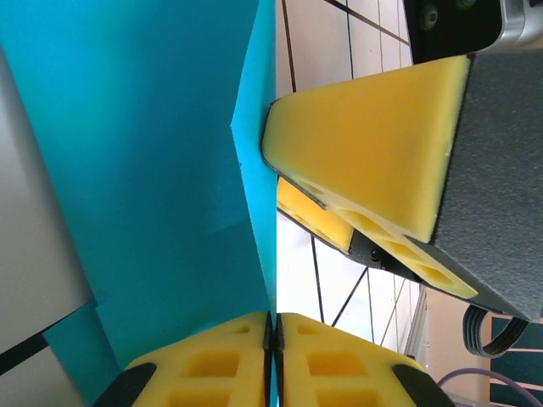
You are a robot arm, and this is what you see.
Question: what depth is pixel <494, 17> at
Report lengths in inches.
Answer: 4.4

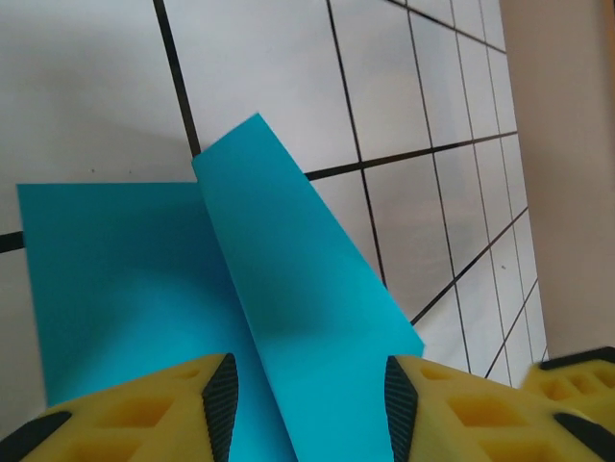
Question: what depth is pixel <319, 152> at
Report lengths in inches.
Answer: 7.0

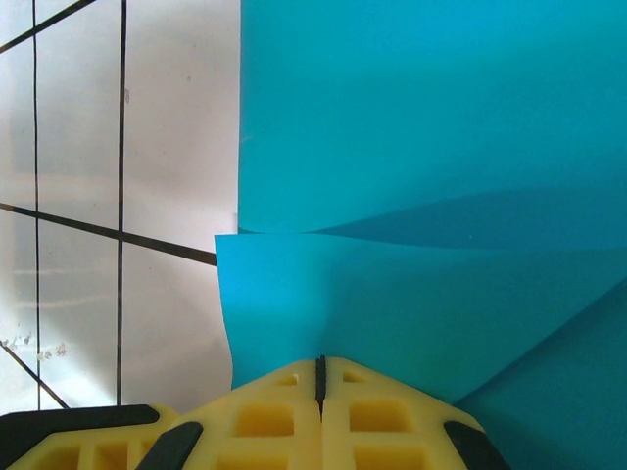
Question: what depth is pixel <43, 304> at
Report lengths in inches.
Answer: 8.7

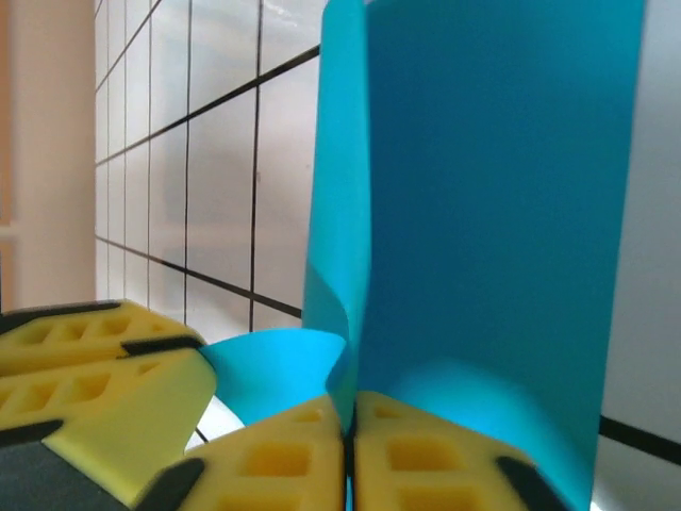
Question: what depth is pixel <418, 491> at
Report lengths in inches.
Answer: 2.3

